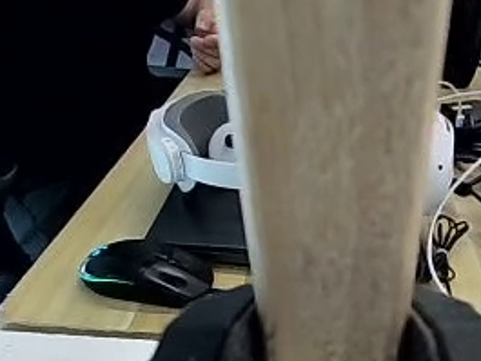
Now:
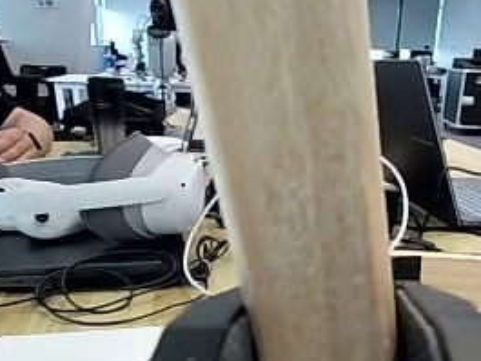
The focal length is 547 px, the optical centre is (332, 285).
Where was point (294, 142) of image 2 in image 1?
moved
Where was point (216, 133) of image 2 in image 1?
moved
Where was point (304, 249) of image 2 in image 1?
moved
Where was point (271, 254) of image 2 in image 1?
moved
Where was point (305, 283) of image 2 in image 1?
moved
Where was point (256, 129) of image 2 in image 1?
moved
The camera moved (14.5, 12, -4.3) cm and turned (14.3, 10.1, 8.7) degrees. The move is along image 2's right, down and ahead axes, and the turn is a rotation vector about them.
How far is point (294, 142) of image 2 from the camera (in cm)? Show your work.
Same point in image 1: it moved, so can't triangulate
Depth ≈ 7.5 cm
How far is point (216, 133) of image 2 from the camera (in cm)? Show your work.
Same point in image 1: it moved, so can't triangulate
Depth ≈ 7.7 cm
